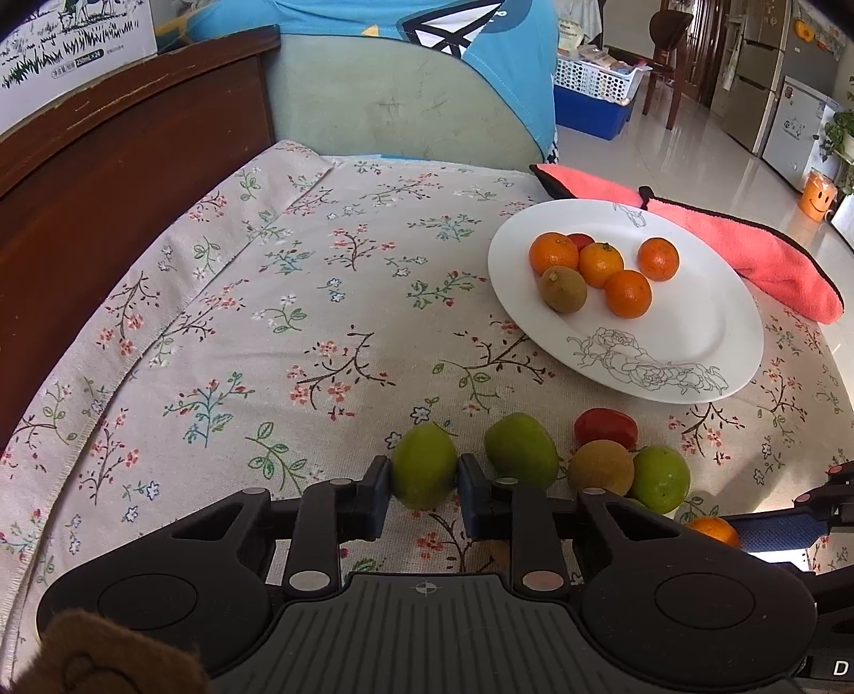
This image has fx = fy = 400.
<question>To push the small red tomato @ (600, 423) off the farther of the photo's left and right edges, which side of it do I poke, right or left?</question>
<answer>right</answer>
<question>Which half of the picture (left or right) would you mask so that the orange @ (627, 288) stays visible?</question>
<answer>left</answer>
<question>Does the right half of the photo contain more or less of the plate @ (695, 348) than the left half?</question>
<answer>more</answer>
